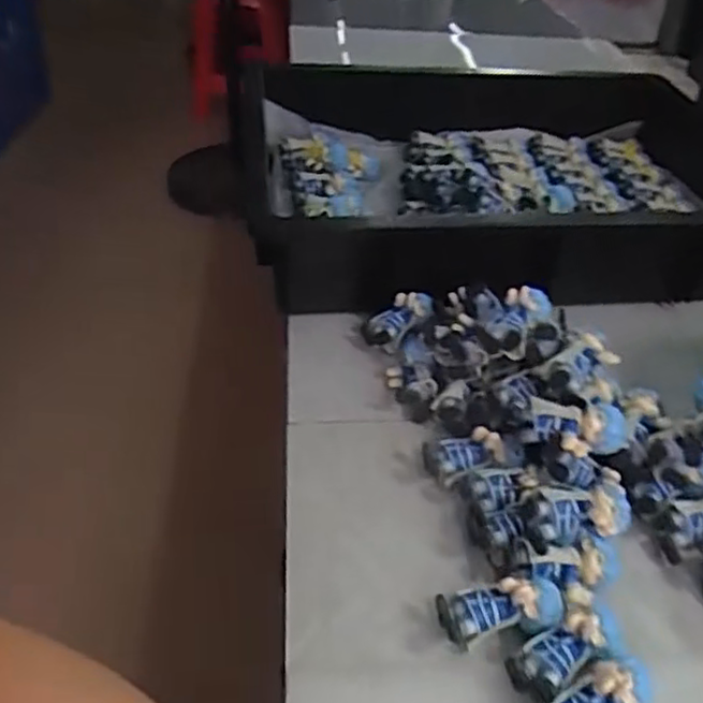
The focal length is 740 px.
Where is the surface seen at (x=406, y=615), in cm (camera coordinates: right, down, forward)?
(2.9, 13.7, 38.9)

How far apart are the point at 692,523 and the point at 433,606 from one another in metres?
0.157

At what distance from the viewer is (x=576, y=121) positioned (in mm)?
801

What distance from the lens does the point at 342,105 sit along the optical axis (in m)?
0.757

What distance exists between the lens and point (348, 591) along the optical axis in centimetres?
39.5

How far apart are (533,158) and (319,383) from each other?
38.9cm

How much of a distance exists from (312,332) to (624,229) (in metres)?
0.247

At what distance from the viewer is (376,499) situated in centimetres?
44.7

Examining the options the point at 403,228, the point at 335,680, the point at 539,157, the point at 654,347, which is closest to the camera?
the point at 335,680

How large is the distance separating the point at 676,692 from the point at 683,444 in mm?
132

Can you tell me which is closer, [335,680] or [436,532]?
[335,680]

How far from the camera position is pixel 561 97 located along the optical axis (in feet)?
2.589

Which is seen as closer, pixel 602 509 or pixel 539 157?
pixel 602 509

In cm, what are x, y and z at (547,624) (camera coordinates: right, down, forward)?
(9.8, 13.6, 36.9)

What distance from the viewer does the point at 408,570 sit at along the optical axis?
41.0 cm

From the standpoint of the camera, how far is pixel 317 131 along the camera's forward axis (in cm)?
76.5

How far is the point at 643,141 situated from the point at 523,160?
16.7cm

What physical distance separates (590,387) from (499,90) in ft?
1.448

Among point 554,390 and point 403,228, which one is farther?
point 403,228

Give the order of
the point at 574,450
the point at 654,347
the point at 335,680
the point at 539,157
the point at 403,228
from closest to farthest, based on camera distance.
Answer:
1. the point at 335,680
2. the point at 574,450
3. the point at 403,228
4. the point at 654,347
5. the point at 539,157

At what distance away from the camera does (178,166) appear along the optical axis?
2300mm

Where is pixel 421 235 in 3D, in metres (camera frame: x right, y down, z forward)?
(0.050, -0.082, 0.519)

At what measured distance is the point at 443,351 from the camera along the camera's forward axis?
502 mm
